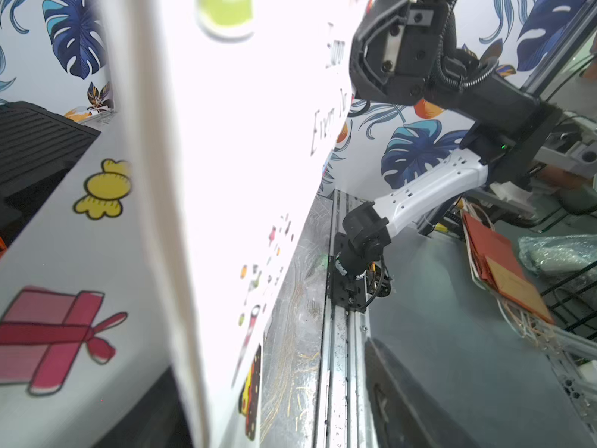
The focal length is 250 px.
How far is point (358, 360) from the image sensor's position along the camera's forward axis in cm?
43.7

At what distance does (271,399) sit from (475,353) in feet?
1.41

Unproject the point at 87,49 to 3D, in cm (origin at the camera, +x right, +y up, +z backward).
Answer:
(-55.8, 43.2, -61.8)

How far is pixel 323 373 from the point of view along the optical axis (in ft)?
1.32

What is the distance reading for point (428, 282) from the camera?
2.090ft

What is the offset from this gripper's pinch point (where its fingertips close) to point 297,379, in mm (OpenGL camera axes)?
(1, -170, -286)

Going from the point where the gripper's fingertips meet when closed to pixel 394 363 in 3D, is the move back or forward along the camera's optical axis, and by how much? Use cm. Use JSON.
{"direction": "back", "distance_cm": 1.7}

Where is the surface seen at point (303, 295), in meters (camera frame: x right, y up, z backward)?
(0.009, -0.128, -0.492)

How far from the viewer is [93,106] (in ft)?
2.31

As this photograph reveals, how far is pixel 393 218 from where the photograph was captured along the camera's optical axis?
480mm

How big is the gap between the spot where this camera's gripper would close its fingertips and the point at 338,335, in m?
0.39

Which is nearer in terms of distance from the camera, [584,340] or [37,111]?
[37,111]

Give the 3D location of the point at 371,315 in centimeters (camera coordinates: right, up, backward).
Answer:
(14.2, -16.8, -50.9)

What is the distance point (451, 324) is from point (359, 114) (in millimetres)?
517

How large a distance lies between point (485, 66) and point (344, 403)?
0.45 meters

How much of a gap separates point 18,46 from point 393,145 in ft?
2.90

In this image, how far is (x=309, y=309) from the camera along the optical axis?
0.47 m

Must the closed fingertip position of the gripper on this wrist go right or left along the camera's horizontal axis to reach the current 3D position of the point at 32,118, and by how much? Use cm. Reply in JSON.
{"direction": "left", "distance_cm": 53.5}

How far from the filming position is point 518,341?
1.960 ft

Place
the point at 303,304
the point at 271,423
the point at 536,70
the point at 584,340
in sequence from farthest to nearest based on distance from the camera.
the point at 584,340, the point at 536,70, the point at 303,304, the point at 271,423

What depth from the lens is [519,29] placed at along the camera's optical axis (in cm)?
52.5

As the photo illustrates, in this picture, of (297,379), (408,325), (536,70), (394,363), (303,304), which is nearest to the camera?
(394,363)

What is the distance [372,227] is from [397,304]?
18.6cm

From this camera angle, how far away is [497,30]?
532 millimetres

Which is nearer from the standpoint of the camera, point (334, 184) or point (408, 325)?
point (408, 325)

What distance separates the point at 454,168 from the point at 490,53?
324 mm

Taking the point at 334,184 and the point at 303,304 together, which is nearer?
the point at 303,304
